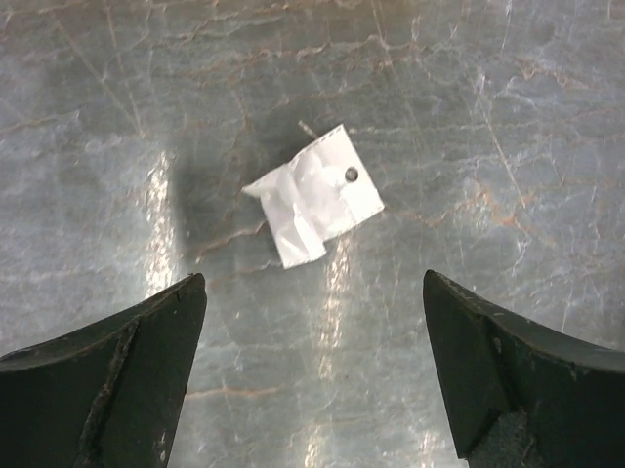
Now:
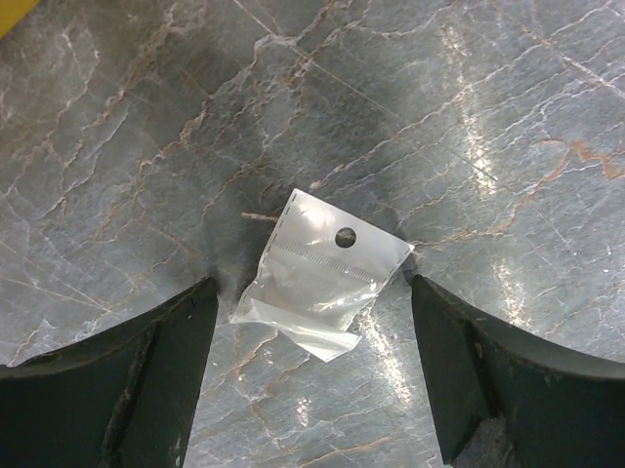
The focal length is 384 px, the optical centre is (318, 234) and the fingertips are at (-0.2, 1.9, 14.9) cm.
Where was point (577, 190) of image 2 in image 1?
[477, 220]
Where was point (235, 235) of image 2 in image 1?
[284, 133]
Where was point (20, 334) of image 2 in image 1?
[39, 111]
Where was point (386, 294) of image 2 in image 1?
[354, 233]
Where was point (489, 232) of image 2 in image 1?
[427, 222]
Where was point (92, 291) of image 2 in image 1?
[145, 111]
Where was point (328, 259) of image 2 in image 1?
[335, 183]
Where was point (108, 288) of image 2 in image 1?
[161, 117]
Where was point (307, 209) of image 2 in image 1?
[340, 141]
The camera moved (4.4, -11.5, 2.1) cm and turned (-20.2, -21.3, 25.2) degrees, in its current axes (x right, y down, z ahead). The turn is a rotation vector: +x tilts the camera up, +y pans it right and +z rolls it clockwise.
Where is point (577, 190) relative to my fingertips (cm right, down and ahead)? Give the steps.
In image 1: (477, 220)
Lens distortion: small
Corrected for the turn = (477, 220) rotated by (20.2, 21.3, -25.2) degrees = (652, -87)
Shift in y = -87 − 190 = -277 px
Pixels from centre = -87 − 234 = -321 px
Depth = (focal length × move down − pixels from centre × move ahead) / shift = (384 × (-11.5) − (-321) × 2.1) / (-277) = (-4416 − (-674.1)) / (-277) = -3741.9 / (-277) = 13.5 cm
Right of the camera = (x − centre x) × depth / focal length = (577 − 318) × 13.5 / 384 = 9.1 cm
Down from the camera = (y − centre y) × depth / focal length = (190 − 234) × 13.5 / 384 = -1.5 cm
Offset = (right, down, depth) − fingertips = (9.1, -1.5, 13.5) − (-0.2, 1.9, 14.9) = (9.3, -3.4, -1.4) cm
Between the fingers? no
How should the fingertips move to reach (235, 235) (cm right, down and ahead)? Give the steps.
In image 1: (284, 133)
Lens distortion: small
Corrected for the turn = (284, 133) rotated by (20.2, 21.3, -25.2) degrees = (350, -37)
Shift in y = -37 − 235 = -272 px
Pixels from centre = -37 − 234 = -271 px
Depth = (focal length × move down − pixels from centre × move ahead) / shift = (384 × (-11.5) − (-271) × 2.1) / (-272) = (-4416 − (-569.1)) / (-272) = -3846.9 / (-272) = 14.1 cm
Right of the camera = (x − centre x) × depth / focal length = (235 − 318) × 14.1 / 384 = -3.0 cm
Down from the camera = (y − centre y) × depth / focal length = (235 − 234) × 14.1 / 384 = 0.0 cm
Offset = (right, down, depth) − fingertips = (-3.0, 0.0, 14.1) − (-0.2, 1.9, 14.9) = (-2.8, -1.9, -0.8) cm
Between the fingers? no
